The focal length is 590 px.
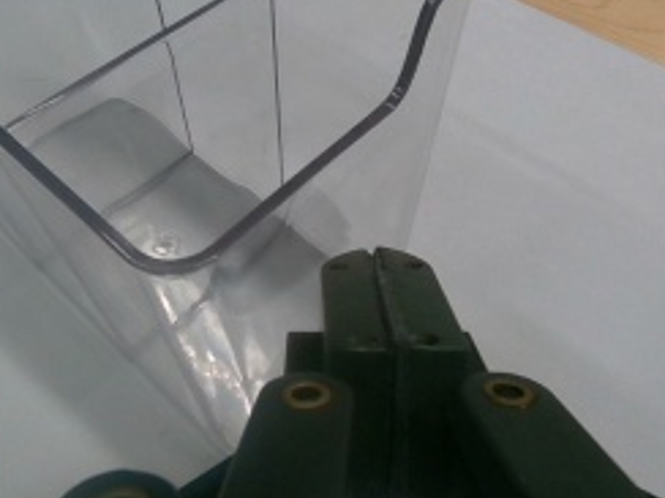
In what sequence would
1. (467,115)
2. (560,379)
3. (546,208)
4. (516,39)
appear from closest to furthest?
1. (560,379)
2. (546,208)
3. (467,115)
4. (516,39)

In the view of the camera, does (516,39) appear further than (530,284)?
Yes

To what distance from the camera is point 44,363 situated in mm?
151

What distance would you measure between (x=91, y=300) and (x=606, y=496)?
0.367 feet

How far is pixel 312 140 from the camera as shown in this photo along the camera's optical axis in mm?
200

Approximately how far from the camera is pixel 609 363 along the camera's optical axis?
0.514 ft

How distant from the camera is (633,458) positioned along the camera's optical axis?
143 millimetres

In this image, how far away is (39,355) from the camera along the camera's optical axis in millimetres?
153

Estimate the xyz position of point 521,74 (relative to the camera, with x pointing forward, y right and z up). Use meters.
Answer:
(0.222, 0.070, 0.064)

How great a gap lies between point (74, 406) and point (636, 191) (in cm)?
17.7

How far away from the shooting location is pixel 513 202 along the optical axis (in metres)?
0.187

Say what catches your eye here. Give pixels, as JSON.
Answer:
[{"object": "clear organizer", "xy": [151, 145]}]

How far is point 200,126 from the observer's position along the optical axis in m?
0.201

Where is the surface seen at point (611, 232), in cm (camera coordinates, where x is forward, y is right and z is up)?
(18.2, 8.5, 0.5)

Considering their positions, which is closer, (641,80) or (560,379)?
(560,379)

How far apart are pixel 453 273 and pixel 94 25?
0.155 m

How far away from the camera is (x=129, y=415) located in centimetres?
14.4

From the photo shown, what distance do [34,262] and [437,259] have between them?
0.115m
